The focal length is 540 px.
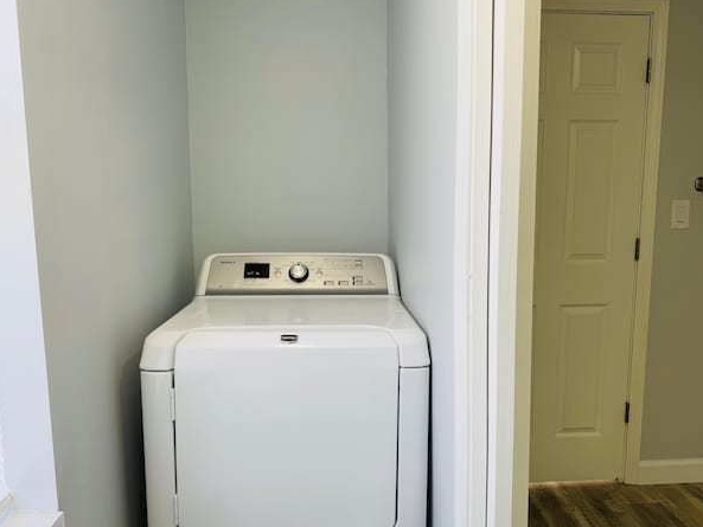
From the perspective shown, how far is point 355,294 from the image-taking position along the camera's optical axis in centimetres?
179

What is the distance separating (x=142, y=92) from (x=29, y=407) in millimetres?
921

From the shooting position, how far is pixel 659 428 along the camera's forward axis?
237 centimetres

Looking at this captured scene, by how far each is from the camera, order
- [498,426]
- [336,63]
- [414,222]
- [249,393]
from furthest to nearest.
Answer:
1. [336,63]
2. [414,222]
3. [249,393]
4. [498,426]

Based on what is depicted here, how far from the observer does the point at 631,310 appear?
2.27 meters

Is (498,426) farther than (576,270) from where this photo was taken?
No

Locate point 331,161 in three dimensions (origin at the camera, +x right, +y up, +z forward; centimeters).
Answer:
(-8, 39, 209)

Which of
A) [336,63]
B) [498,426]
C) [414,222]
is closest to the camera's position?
[498,426]

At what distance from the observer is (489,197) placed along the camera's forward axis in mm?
935

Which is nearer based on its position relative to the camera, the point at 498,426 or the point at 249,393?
the point at 498,426

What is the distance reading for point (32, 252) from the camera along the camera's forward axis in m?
0.96

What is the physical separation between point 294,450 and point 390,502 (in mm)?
259

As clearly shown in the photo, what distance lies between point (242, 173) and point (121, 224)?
79 cm

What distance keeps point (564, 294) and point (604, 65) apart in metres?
0.94

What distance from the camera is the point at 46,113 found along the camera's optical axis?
1.01 meters

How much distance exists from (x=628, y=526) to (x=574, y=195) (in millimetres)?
1327

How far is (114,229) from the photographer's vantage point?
4.27 feet

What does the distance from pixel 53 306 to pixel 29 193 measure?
0.21m

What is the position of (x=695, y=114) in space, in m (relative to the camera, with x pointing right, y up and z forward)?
(1.43, 0.62, 2.24)

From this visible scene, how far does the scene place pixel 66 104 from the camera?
1.08 metres

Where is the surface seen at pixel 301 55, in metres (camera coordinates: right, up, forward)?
(-0.19, 0.79, 2.04)

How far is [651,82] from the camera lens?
2.18 metres
